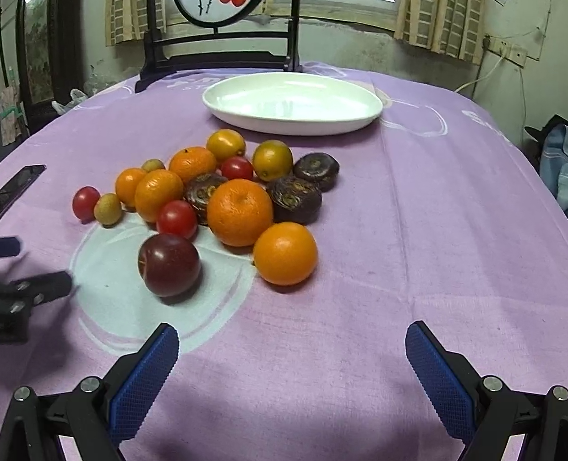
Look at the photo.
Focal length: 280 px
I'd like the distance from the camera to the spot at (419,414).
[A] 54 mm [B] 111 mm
[B] 111 mm
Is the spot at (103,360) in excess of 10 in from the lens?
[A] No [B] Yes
[A] No
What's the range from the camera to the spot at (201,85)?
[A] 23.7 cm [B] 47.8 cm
[B] 47.8 cm
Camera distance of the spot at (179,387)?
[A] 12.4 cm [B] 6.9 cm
[A] 12.4 cm
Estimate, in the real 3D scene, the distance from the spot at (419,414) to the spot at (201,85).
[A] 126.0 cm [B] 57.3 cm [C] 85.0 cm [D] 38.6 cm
[B] 57.3 cm
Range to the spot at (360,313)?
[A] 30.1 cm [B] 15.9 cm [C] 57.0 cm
[B] 15.9 cm
